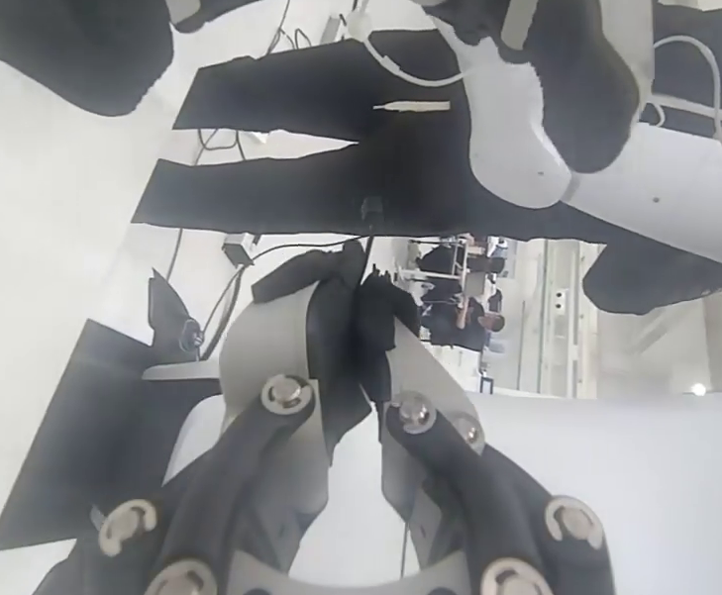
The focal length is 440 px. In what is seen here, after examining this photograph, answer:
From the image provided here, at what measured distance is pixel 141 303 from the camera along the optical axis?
2.502 ft

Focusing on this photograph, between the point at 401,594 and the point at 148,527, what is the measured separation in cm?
4.1

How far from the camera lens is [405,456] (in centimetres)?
8.5

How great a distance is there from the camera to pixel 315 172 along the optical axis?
31.38 inches

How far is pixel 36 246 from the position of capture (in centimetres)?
25.5

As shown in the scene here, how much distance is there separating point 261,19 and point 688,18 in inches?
50.07

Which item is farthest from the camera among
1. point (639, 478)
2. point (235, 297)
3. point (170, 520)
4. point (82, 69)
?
point (235, 297)

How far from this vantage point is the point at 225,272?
1.58 metres

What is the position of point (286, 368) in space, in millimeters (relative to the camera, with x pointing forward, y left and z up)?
(101, 17, -16)

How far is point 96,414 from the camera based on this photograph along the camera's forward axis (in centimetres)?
60.1

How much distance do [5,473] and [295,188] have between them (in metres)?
0.64

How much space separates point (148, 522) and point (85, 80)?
0.303 feet

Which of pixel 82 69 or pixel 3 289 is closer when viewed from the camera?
pixel 82 69

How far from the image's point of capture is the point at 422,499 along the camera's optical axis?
84mm

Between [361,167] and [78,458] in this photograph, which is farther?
[361,167]

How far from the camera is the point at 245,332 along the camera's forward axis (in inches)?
4.19

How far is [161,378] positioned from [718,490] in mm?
589

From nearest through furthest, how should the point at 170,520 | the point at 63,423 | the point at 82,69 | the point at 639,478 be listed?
the point at 170,520 < the point at 82,69 < the point at 639,478 < the point at 63,423

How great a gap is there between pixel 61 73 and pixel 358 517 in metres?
0.27

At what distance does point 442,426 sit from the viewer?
0.09m

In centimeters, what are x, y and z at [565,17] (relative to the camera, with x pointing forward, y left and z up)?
(8.7, -4.0, 5.5)

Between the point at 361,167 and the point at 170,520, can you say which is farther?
the point at 361,167

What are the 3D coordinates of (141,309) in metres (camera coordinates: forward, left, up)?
(0.763, 0.380, -0.021)
